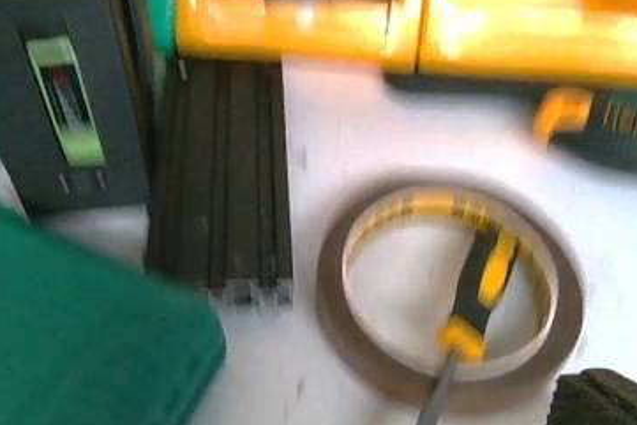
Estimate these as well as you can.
From where the picture was taken, the brown tape roll located at (404,383) is about 0.238m away.
Measured against the green case located at (64,365) and the black-handled screwdriver located at (597,127), the gripper tips sit closer to the green case.
To be level with the yellow-black handle located at (491,260), the gripper must still advance 0.150m.
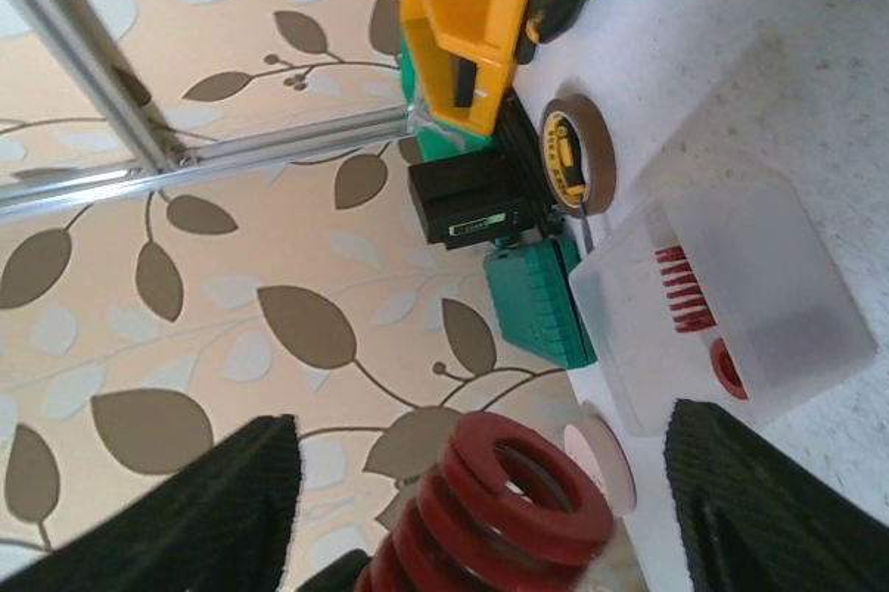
From where the picture was taken, the black-handled screwdriver located at (555,13) is about 0.409m away.
To be level with the brown tape roll located at (597,156), the gripper must still advance 0.336m.
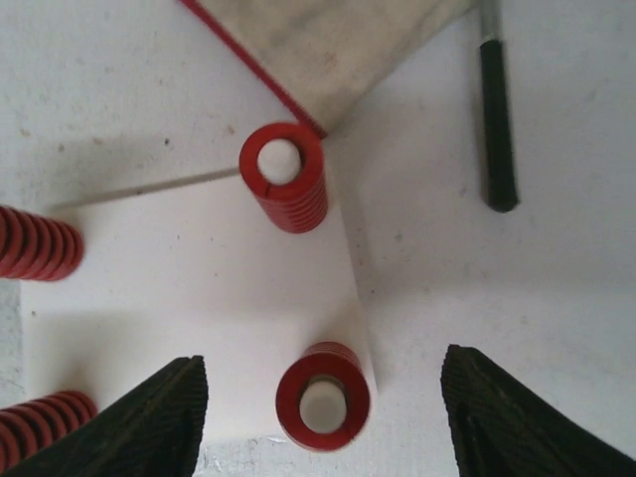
From where the picture was taken, the white base plate located at (186,272) is about 0.186m away.
